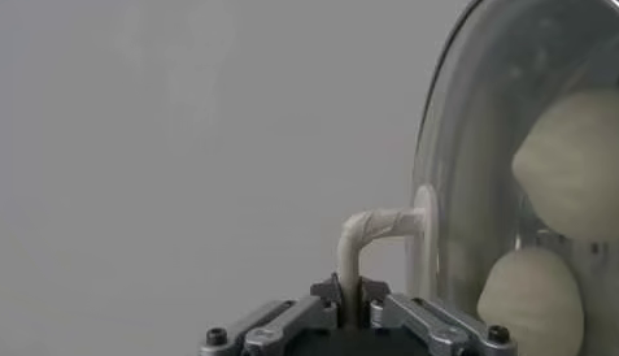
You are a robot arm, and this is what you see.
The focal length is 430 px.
Q: Depth to pixel column 225, row 181, please.
A) 9.5 in
B) 42.1 in
C) 20.0 in
A: C
Q: Give the depth of pixel column 327, row 57 relative to the camera.
A) 20.9 in
B) 42.7 in
A: A
Q: Where along the depth axis is pixel column 96, row 78, counting from the camera?
A) 20.3 in
B) 12.0 in
C) 7.1 in
D) 34.5 in
A: A
Q: What's the camera depth reading for pixel column 243, row 3?
A) 21.1 in
B) 14.4 in
C) 9.8 in
A: A
Q: Depth reading at pixel column 90, row 20?
A) 43.9 in
B) 20.6 in
C) 9.6 in
D) 4.5 in
A: B
Q: If I drew a straight line from pixel column 327, row 57 to pixel column 114, row 142, how long would it be?
A) 10.8 in
B) 4.8 in
C) 7.2 in
D) 3.2 in
A: A
Q: How far back from the lens is pixel column 195, row 57?
A) 20.6 in
B) 38.6 in
A: A
Q: What's the straight distance from pixel column 243, row 3 over to pixel column 90, row 20?
A) 20.3 in
B) 7.2 in
C) 4.3 in
D) 12.1 in
A: B
